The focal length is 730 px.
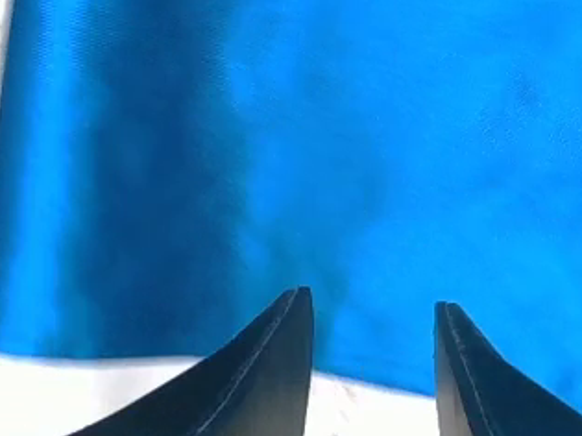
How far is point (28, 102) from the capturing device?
0.160m

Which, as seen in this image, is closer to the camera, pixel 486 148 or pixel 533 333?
pixel 486 148

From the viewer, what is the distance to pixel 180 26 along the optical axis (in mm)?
158

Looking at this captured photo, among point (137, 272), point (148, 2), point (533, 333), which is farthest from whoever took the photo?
point (533, 333)

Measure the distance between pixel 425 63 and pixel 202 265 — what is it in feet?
0.238

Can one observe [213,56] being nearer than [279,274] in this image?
Yes

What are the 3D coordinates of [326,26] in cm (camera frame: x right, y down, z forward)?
(0.8, -4.4, 16.6)

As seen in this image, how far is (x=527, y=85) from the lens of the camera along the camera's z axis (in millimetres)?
172

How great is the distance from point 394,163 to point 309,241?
0.097 ft

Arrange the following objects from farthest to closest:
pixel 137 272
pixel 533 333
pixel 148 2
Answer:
1. pixel 533 333
2. pixel 137 272
3. pixel 148 2

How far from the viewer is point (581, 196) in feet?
0.601

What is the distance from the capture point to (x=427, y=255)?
0.190 metres

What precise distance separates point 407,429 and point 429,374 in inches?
0.90

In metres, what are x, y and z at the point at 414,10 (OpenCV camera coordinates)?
(0.029, -0.048, 0.165)

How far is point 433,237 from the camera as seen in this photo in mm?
187

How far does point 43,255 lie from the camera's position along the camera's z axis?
0.554 ft

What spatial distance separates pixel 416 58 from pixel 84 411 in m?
0.132

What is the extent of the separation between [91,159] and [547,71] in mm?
108

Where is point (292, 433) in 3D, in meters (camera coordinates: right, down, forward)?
(0.000, 0.037, 0.126)

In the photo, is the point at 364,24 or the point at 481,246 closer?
the point at 364,24

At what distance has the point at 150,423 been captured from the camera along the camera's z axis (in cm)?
8.6

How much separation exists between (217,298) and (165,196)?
3.0 centimetres

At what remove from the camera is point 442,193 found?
0.183 meters
